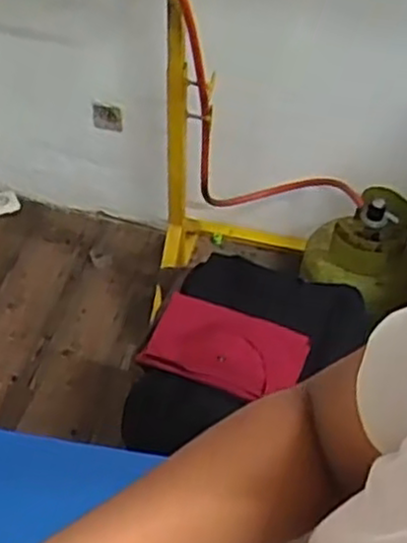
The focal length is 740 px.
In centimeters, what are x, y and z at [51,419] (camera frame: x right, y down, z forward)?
(-37.6, 36.6, 182.3)

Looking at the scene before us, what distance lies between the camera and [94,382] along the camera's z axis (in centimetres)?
181.5

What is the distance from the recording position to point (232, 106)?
5.059 ft

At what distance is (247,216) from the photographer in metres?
1.977

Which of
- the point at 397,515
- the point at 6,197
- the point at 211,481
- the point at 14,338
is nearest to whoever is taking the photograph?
the point at 397,515

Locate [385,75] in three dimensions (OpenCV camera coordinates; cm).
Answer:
(36.4, -38.9, 151.6)

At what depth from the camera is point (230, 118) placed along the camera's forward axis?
1576mm

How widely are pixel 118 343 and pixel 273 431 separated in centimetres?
140.8

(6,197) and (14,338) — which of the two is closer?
(14,338)

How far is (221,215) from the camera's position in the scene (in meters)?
1.979

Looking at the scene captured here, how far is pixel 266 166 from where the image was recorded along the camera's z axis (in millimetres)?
1748

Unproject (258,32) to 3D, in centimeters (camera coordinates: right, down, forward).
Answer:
(9.9, -42.2, 136.3)

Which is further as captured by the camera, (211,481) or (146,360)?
(146,360)

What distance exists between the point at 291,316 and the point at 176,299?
206 millimetres

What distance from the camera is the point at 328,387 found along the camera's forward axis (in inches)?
18.40

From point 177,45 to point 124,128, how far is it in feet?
1.840

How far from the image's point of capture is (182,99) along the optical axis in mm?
1559

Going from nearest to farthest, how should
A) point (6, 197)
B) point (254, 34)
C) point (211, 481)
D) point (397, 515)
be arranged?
point (397, 515)
point (211, 481)
point (254, 34)
point (6, 197)

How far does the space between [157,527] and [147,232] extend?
1822 mm

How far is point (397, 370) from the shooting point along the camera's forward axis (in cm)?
37.3

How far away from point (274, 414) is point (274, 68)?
3.595ft

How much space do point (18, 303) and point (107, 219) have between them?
381 mm
